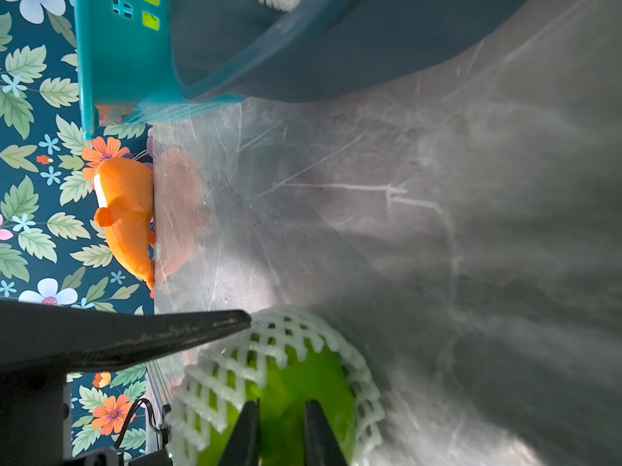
From the fingertips, the distance to the custard apple near 295,388 comes to 0.01 m.
